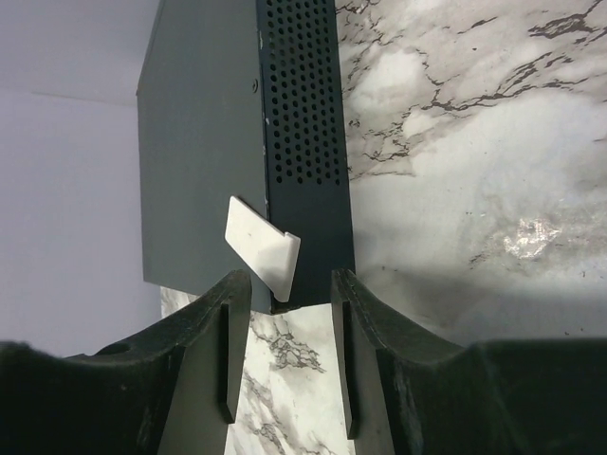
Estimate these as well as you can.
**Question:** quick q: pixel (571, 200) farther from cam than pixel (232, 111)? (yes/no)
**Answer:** no

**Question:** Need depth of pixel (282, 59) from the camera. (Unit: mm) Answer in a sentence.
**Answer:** Measured from the camera, pixel (282, 59) is 166 millimetres away.

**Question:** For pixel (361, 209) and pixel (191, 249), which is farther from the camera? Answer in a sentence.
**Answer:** Of pixel (361, 209) and pixel (191, 249), the one sitting further away is pixel (191, 249).

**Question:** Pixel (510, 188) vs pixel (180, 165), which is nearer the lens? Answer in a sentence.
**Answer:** Comparing pixel (510, 188) and pixel (180, 165), the smaller distance from the camera belongs to pixel (510, 188).

